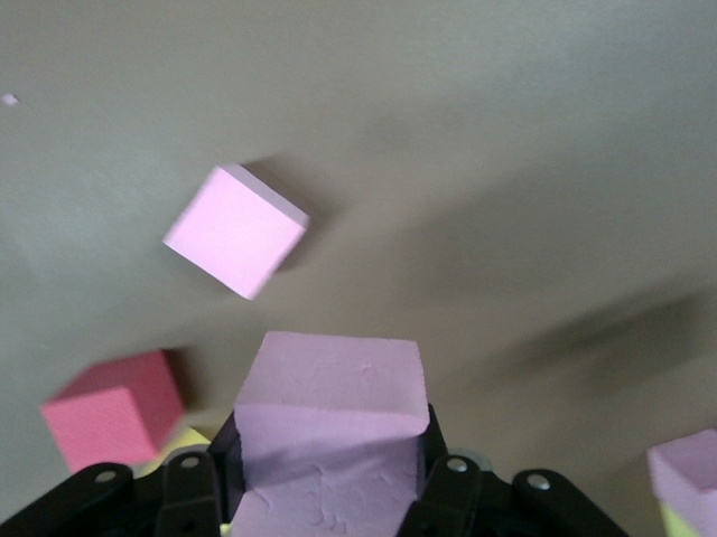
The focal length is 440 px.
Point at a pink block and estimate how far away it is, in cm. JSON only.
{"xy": [238, 229], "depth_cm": 26.6}
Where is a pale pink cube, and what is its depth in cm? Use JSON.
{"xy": [683, 463], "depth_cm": 38.6}
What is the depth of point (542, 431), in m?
0.395
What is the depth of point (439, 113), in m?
0.314
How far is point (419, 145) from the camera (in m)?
0.319
